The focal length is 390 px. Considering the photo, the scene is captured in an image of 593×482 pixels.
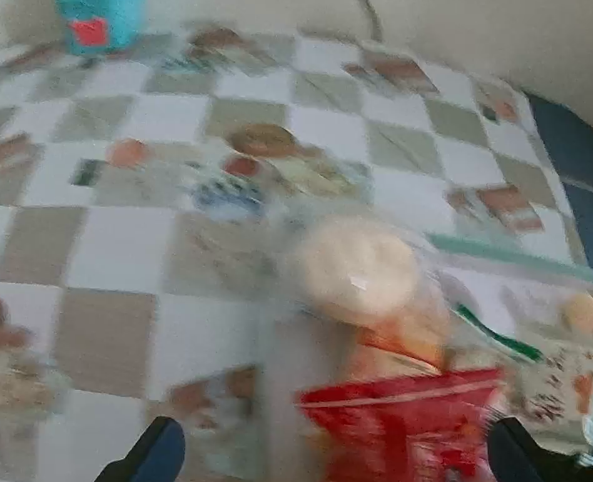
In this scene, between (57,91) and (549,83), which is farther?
(549,83)

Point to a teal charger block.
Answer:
(101, 9)

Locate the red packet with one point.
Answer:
(398,447)

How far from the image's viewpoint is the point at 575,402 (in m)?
0.172

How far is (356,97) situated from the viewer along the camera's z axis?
34.4 centimetres

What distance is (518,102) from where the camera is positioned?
0.404 m

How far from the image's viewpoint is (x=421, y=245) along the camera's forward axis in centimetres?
17.9

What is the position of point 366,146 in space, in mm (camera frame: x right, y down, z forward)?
(56, -80, 309)

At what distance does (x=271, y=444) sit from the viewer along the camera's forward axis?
17.8 cm

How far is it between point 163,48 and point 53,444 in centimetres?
36.8

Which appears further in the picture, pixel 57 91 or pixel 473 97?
pixel 473 97

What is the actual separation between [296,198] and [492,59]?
1.198 ft

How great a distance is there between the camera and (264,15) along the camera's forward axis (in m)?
0.394

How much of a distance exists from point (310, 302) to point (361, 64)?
1.003 feet

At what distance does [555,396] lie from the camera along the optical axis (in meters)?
0.181

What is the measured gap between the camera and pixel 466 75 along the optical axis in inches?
16.07

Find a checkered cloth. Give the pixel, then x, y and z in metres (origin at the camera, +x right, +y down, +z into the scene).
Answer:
[98,235], at (-0.131, -0.009, 0.232)

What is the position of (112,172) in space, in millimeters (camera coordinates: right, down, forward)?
(-136, -55, 260)

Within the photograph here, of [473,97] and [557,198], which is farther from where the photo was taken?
[473,97]

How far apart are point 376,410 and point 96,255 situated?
0.195 meters
